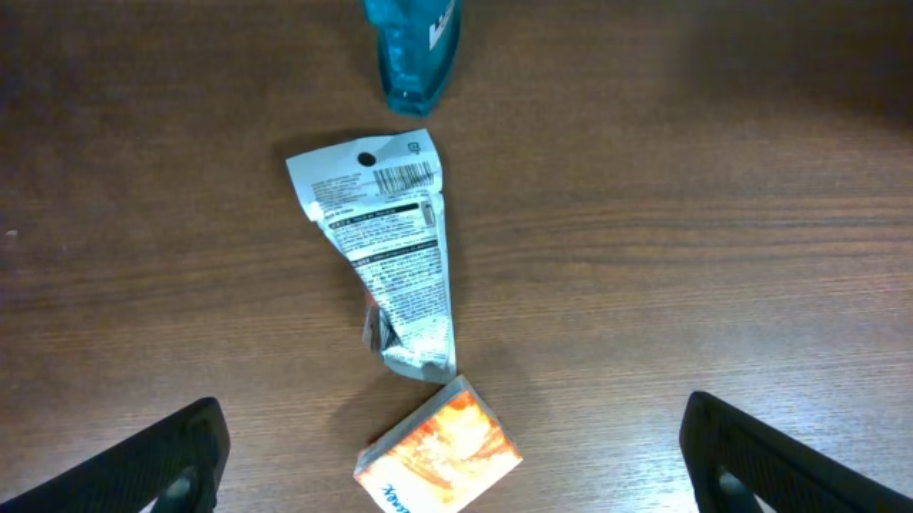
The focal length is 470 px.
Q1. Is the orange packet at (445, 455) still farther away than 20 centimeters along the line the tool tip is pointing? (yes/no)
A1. No

